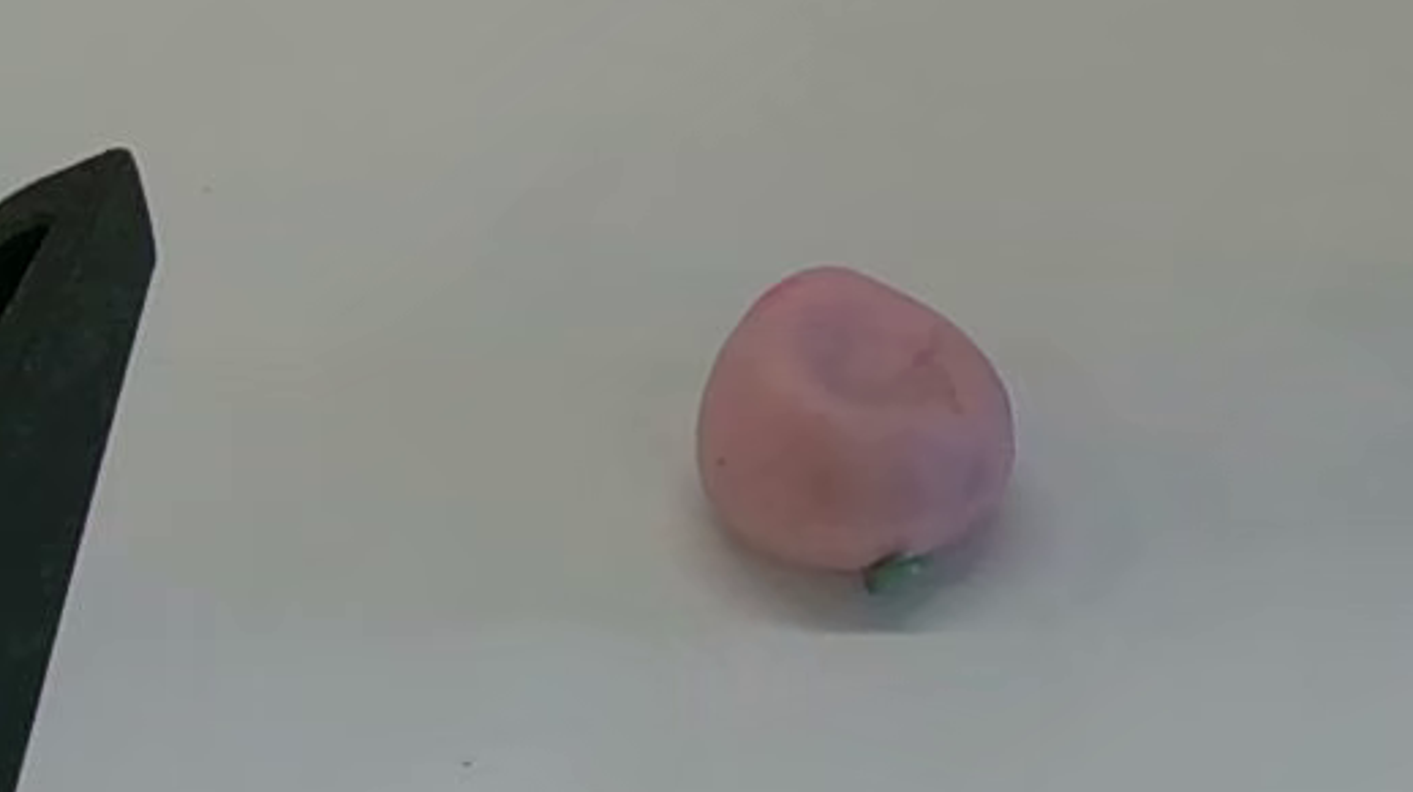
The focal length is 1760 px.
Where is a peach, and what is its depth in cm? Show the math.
Pixel: (850, 401)
Edge pixels: (713, 364), (996, 506)
Span in the image = √((996 - 713)² + (506 - 364)²) = 317 px
Physical span ≈ 5.8 cm
Depth = focal length · physical span / span in the image = 1760 · 5.8 / 317 = 32.2 cm
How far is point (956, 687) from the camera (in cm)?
32.4
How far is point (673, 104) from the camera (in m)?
0.482
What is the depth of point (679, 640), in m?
0.334
